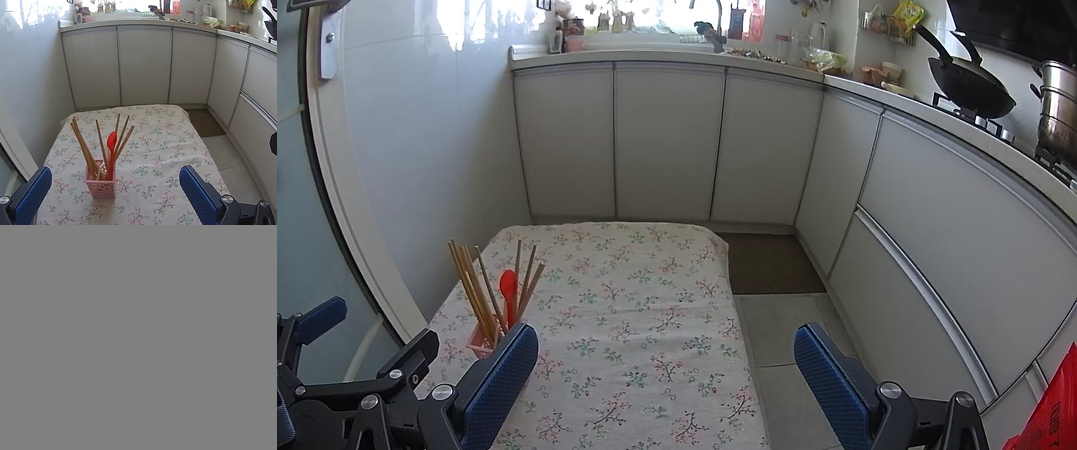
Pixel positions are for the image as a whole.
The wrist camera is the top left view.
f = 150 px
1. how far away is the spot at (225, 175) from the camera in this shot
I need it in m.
0.812 meters
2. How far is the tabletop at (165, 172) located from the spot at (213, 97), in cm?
103.8 centimeters
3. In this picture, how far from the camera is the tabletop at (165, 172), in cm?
48.2 centimeters
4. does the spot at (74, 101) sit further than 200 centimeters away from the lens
no
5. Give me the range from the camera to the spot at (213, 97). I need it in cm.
126.4 centimeters
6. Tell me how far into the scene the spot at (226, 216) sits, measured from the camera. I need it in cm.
5.4 centimeters
